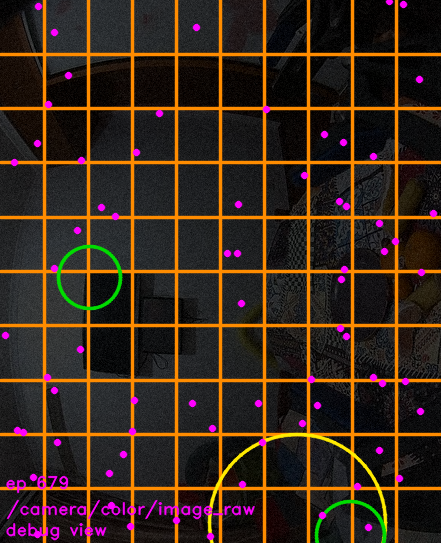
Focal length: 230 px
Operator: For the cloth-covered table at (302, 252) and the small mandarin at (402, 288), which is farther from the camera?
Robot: The cloth-covered table.
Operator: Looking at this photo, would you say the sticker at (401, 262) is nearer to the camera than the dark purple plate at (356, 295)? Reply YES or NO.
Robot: YES.
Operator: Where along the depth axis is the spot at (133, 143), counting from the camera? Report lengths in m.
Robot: ~1.82m.
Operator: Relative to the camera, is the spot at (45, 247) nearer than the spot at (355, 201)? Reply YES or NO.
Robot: NO.
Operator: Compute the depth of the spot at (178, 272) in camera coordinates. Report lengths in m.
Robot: ~1.67m.
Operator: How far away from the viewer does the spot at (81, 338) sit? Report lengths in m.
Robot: ~1.46m.
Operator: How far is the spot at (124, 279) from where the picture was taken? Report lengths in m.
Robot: ~1.53m.
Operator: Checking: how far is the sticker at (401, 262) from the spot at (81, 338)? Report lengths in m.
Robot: ~1.84m.
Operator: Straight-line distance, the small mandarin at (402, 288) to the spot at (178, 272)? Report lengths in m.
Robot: ~1.51m.
